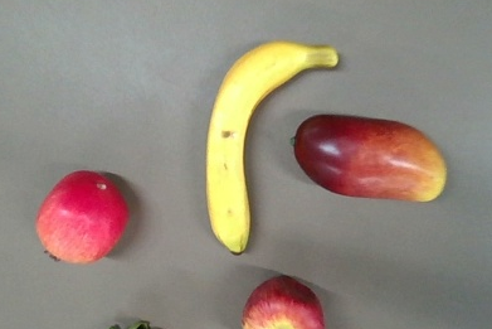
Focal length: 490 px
> If a horizontal line swept down the image from its top edge, which would it touch first, the banana or the red fruit @ (83, 216)?
the banana
> Which way must the camera pan, right or left, for the red fruit @ (83, 216) to arrive at the middle of the frame?
left
> Would pulling the red fruit @ (83, 216) toward the apple mean dragging it to the left in the image?
no
> Calling sorted(objects, key=lambda o: o.y) on pixel coordinates with y pointing down, which is first, the banana or the red fruit @ (83, 216)?
the banana
